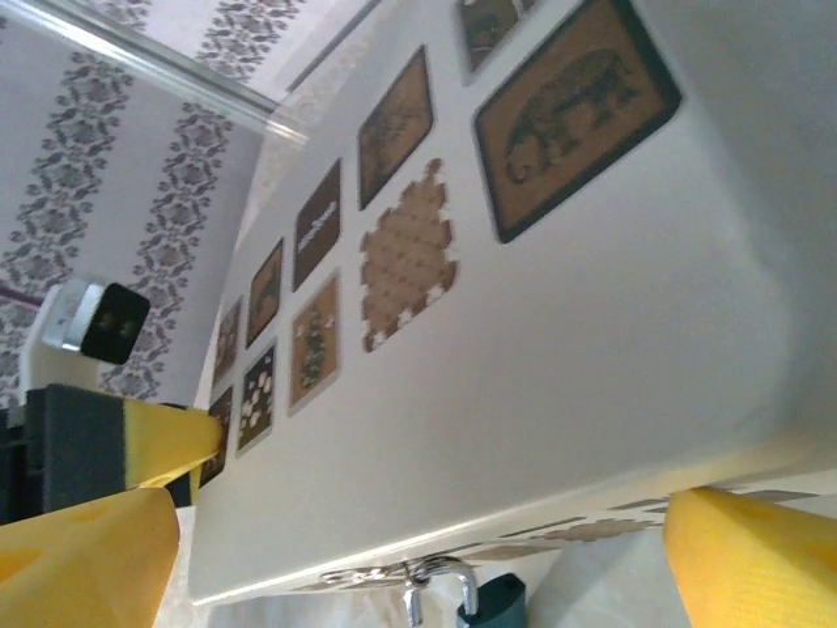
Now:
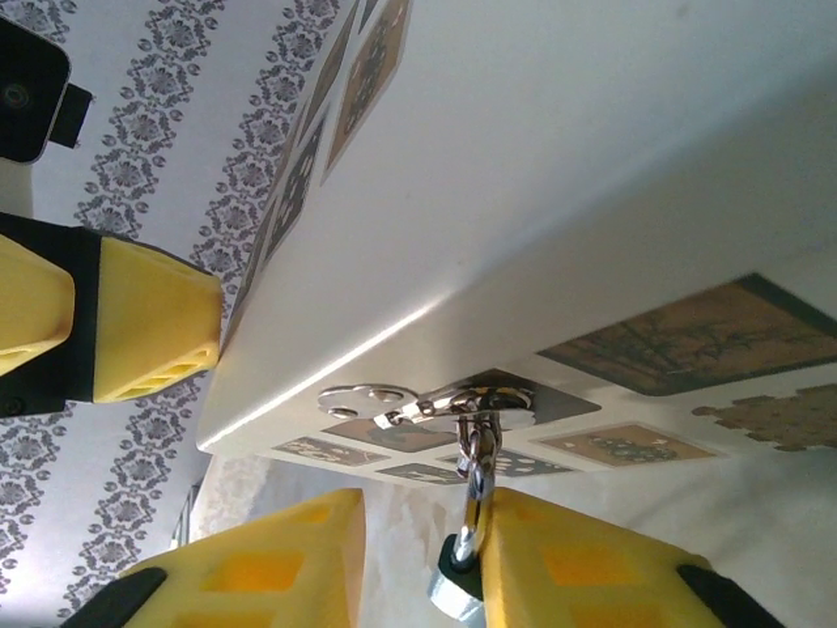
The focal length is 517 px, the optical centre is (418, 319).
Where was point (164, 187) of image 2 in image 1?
hidden
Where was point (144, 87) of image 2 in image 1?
[51, 183]
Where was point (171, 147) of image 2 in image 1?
[84, 237]
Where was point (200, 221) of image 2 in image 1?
hidden
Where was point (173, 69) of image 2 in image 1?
[79, 165]
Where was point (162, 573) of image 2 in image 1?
on the gripper
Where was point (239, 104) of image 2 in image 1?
[151, 194]
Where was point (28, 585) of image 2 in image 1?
out of view
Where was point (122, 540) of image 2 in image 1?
out of view
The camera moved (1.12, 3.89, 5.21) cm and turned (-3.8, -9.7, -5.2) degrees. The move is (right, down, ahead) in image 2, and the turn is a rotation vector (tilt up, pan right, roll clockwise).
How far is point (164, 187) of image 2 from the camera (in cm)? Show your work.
Match in image 1: hidden, so can't triangulate
Estimated depth: about 63.4 cm
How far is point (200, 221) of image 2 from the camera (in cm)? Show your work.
Match in image 1: hidden, so can't triangulate
Estimated depth: about 65.6 cm
